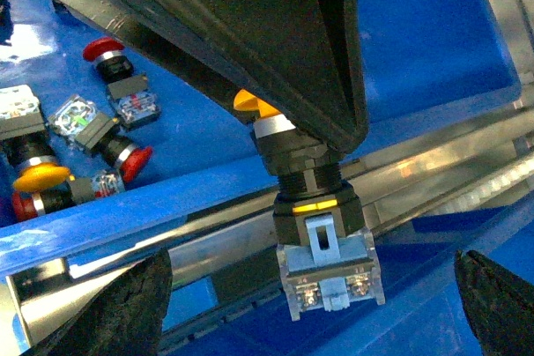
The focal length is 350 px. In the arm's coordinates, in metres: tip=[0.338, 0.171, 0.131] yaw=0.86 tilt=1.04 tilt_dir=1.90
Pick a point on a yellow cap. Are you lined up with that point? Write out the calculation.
Yellow cap: pixel (40, 177)
Going straight down, the gripper lands at: (301, 263)
Error right in the image ≈ -0.048 m
Error up in the image ≈ 0.070 m
Image right, in the arm's axes = (cos(yaw), sin(yaw)) = (cos(0.86), sin(0.86)) = (0.652, 0.758)
Image up, in the arm's axes = (-sin(yaw), cos(yaw)) = (-0.758, 0.652)
Move = error right × image right + error up × image up = -0.048 × (0.652, 0.758) + 0.070 × (-0.758, 0.652) = (-0.084, 0.009) m
Goal = tip + move = (0.338, 0.171) + (-0.084, 0.009) = (0.254, 0.180) m
Length of the move = √((-0.084)² + 0.009²) = 0.084 m
Lined up (within 0.02 m)? 0.084 ≥ 0.02, so no
